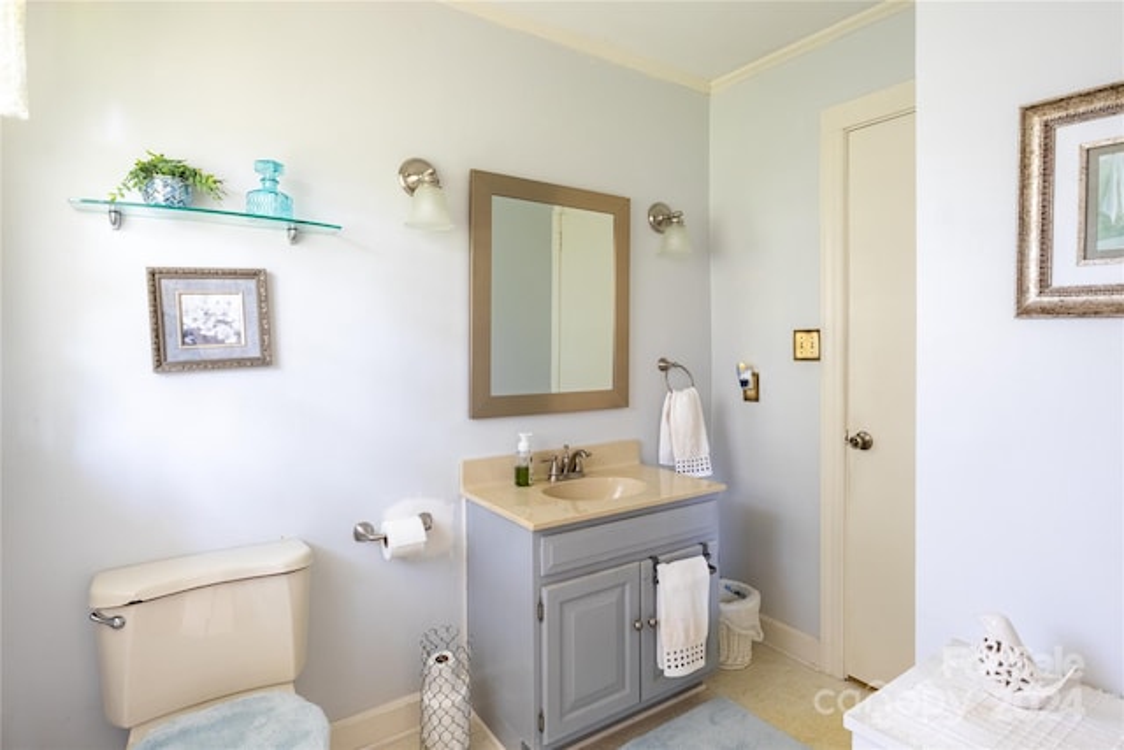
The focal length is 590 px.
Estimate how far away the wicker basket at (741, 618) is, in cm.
239.6
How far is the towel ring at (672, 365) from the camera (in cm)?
261.3
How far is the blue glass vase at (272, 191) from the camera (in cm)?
163.0
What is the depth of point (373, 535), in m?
1.870
